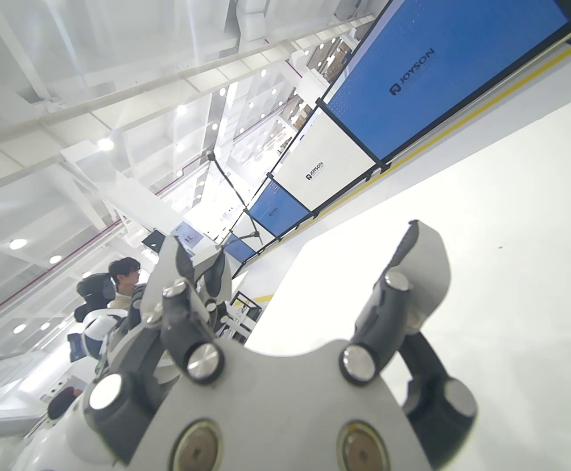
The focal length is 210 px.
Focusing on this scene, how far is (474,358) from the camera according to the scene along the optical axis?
0.560ft

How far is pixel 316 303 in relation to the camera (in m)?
0.42

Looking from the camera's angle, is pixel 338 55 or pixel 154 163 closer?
pixel 154 163

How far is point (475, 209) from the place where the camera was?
10.66 inches

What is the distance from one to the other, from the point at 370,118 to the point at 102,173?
629.1 cm

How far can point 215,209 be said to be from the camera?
6.84m

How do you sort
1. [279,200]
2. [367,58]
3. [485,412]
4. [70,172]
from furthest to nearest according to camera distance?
[70,172], [279,200], [367,58], [485,412]

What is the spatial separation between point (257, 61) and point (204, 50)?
6.209 feet

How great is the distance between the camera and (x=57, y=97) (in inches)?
175.87

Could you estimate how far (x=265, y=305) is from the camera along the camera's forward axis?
2432 mm

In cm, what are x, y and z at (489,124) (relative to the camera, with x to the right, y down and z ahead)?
(139.1, -70.2, 139.8)

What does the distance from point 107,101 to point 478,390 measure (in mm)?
7523

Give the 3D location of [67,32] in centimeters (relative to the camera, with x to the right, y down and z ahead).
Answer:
(-450.5, -391.2, 394.0)

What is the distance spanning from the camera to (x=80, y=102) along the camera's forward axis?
190.66 inches

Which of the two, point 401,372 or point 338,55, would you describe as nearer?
point 401,372

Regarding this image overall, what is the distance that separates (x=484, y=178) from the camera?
11.53 inches

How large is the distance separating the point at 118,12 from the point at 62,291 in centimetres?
781.2

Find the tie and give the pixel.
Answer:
(231, 189)
